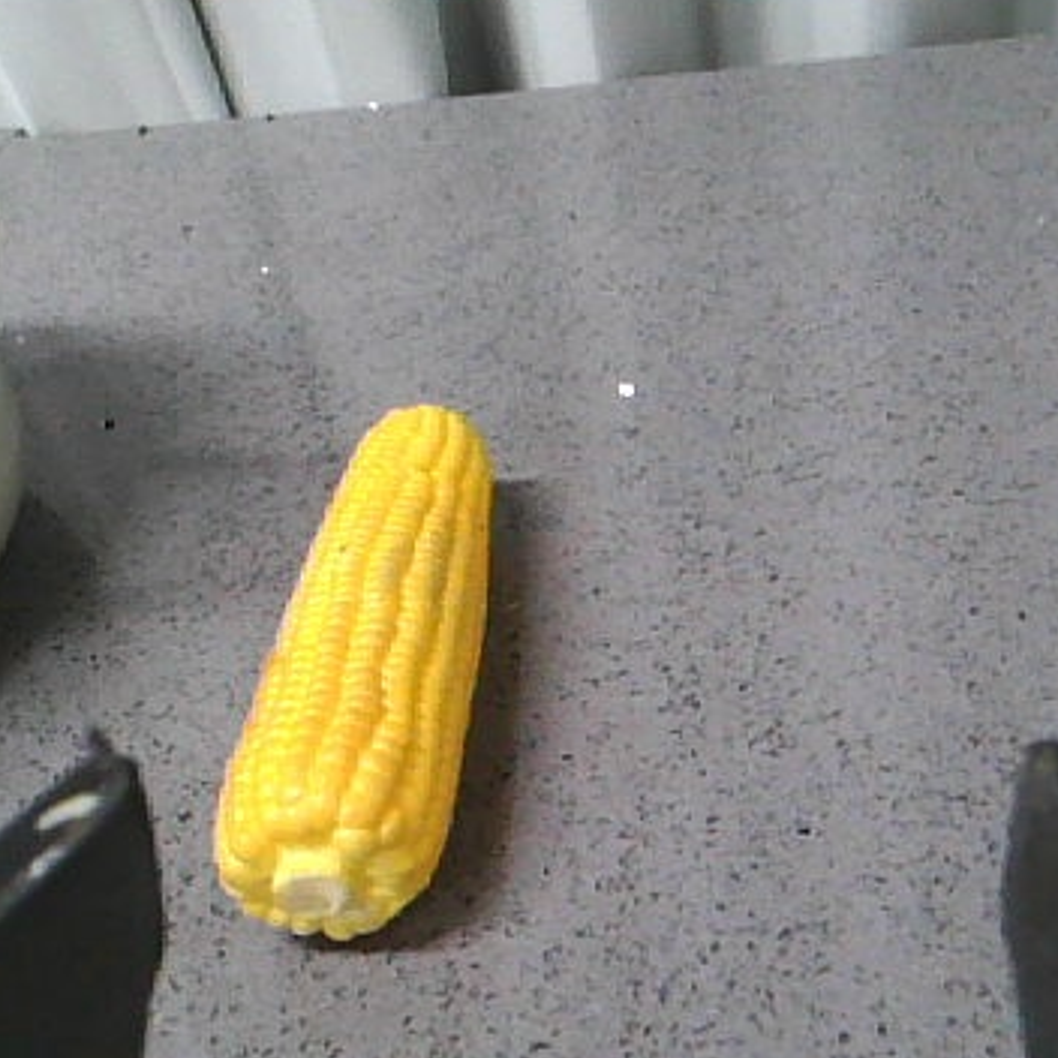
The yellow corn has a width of five centimetres.
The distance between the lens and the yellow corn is thirty centimetres.
